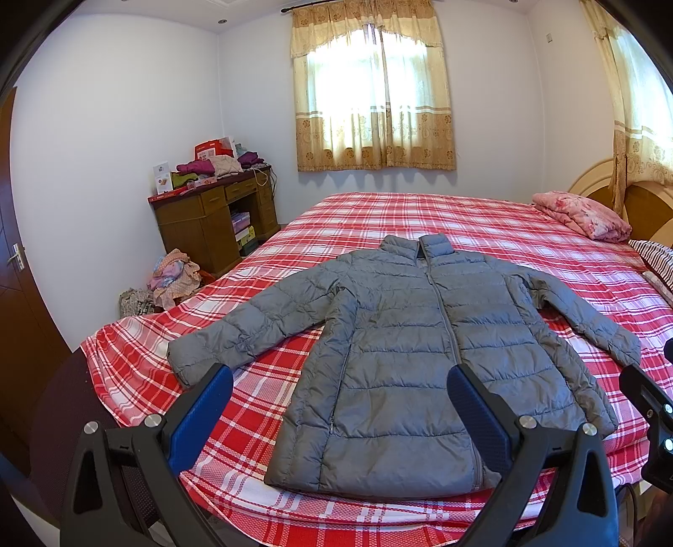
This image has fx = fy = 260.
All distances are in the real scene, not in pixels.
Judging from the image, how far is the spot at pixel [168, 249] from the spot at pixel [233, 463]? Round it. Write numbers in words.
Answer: two hundred ten centimetres
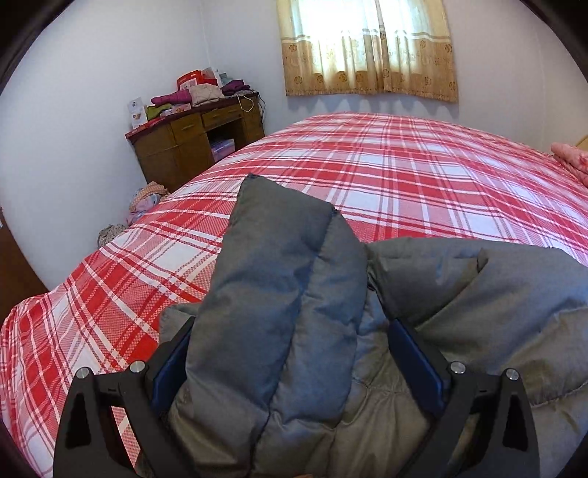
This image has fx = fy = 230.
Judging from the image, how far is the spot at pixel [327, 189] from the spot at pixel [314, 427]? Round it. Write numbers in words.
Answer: twenty-six centimetres
